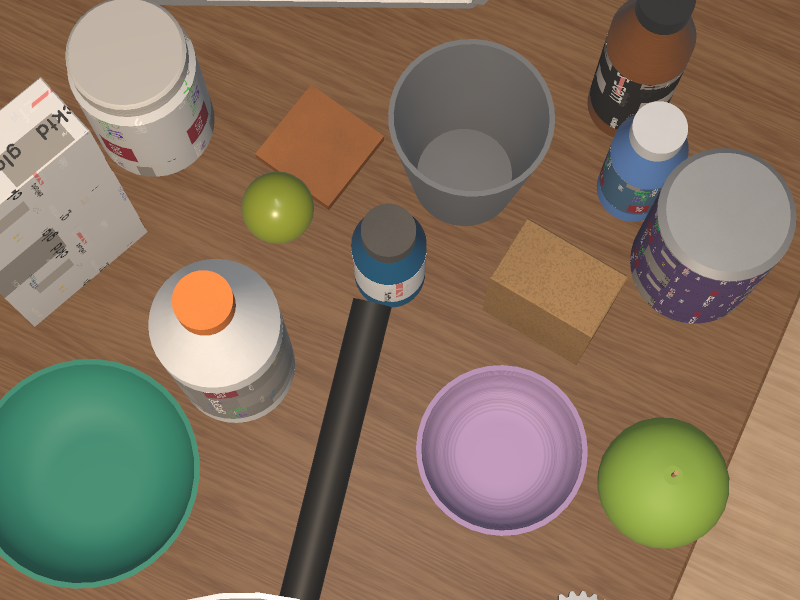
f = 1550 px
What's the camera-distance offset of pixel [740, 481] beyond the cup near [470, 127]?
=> Approximately 0.788 m.
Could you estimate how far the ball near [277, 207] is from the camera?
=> About 0.893 m.
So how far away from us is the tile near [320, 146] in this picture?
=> That's 0.938 m.
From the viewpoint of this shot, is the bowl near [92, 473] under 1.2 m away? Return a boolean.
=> true
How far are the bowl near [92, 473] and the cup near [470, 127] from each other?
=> Roughly 0.305 m.
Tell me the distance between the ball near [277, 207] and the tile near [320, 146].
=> It comes to 0.064 m.
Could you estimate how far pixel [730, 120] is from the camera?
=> It's about 0.950 m away.
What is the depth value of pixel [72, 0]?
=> I'd say 0.969 m.
